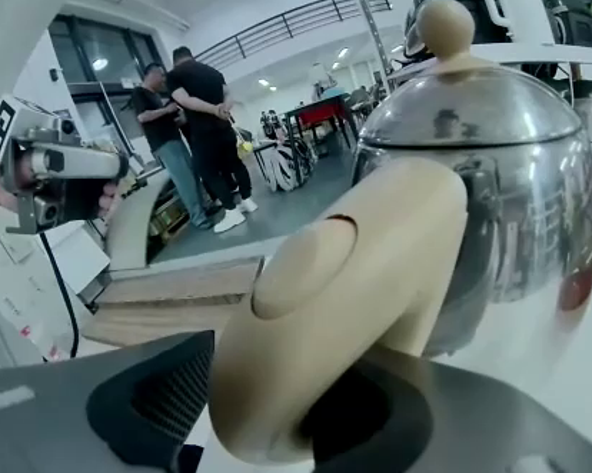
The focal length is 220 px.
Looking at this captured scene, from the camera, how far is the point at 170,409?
5.8 centimetres

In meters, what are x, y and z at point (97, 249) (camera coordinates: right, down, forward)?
(-2.028, 0.158, 1.678)

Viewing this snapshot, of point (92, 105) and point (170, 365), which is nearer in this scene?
point (170, 365)

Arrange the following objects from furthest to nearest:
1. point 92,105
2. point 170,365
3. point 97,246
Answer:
point 92,105 > point 97,246 > point 170,365

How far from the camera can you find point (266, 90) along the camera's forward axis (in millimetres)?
5540

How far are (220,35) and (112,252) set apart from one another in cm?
663.8

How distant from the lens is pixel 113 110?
2.709m

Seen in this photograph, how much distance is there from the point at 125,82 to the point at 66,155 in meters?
5.276

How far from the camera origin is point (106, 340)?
119.1cm

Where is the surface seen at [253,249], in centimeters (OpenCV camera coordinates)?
(-28.6, 8.9, 144.8)

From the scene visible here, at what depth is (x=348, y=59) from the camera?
485.4cm

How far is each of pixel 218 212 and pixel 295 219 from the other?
1.131m

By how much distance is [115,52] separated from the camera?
2.788 meters

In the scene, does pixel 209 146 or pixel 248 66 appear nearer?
pixel 209 146

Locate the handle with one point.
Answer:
(336, 313)

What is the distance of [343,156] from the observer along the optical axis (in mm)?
2707

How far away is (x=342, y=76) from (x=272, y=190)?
5.085m

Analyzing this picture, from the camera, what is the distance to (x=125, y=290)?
158.1 cm
